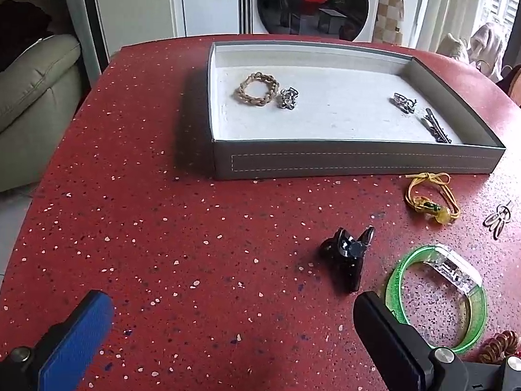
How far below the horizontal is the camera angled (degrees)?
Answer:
48
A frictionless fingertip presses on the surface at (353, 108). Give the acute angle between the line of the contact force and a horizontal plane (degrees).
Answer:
90
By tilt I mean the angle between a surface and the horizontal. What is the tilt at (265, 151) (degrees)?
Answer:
88
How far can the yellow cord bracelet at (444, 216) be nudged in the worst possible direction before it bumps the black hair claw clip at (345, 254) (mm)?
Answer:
53
